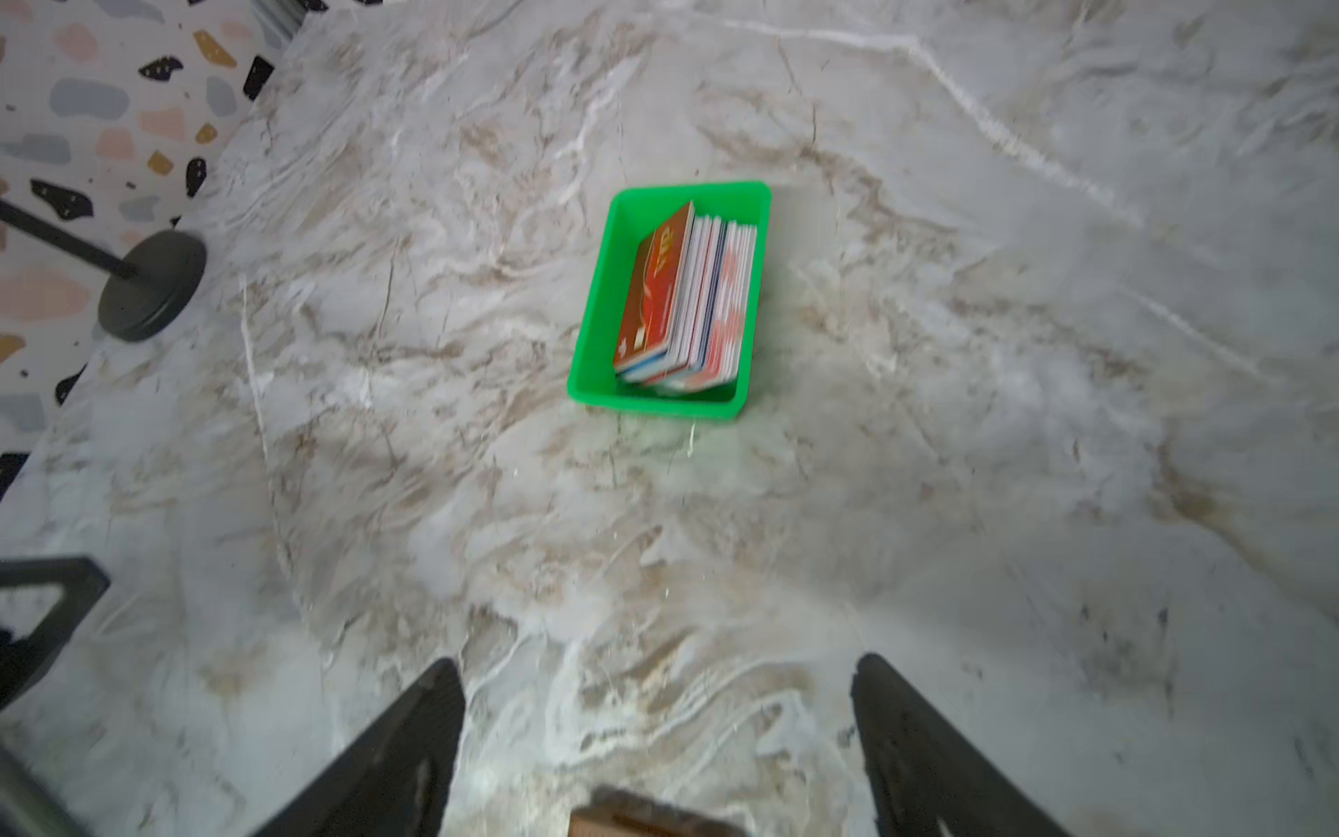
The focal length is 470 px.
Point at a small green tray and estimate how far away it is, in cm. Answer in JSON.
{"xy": [741, 201], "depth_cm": 26.4}
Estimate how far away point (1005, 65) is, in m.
0.288
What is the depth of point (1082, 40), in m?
0.280
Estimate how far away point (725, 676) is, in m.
0.221
